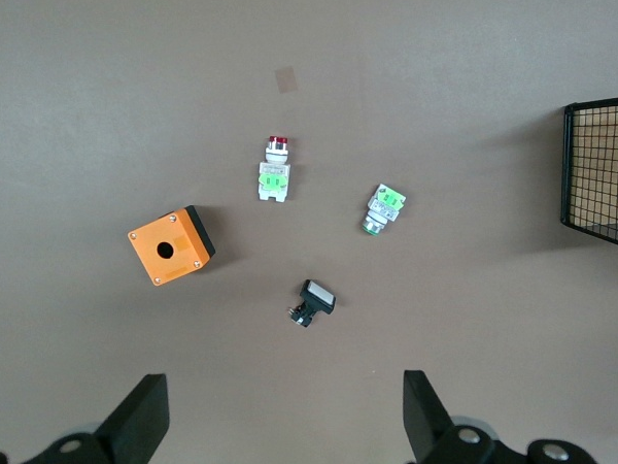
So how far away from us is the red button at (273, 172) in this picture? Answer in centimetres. 51.1
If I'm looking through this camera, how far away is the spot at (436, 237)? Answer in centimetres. 54.6
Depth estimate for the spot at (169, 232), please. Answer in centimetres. 49.3
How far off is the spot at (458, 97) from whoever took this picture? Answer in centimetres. 50.3
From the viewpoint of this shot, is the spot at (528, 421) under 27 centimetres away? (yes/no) no
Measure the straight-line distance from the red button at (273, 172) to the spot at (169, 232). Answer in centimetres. 14.9
